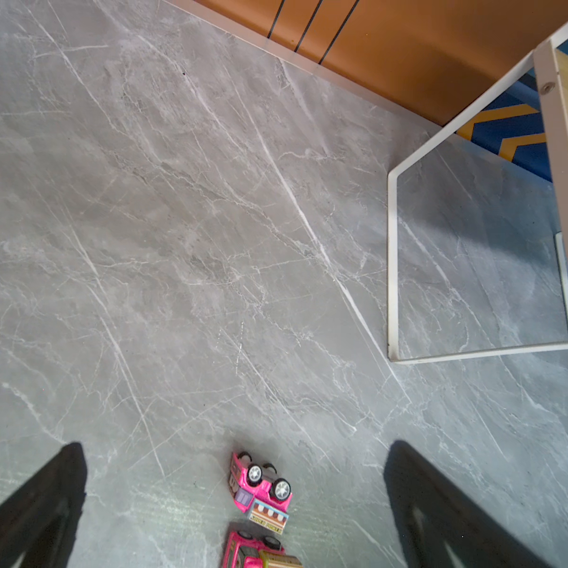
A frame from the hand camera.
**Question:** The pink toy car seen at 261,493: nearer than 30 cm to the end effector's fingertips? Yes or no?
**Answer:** Yes

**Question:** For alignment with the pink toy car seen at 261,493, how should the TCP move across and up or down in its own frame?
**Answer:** Right 1.8 cm, down 14.0 cm

